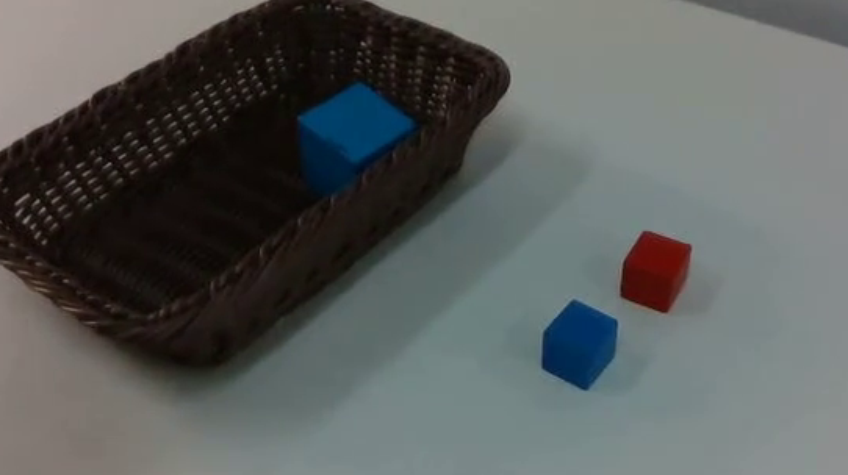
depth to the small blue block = 48.2 centimetres.
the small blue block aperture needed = 3.9 centimetres.
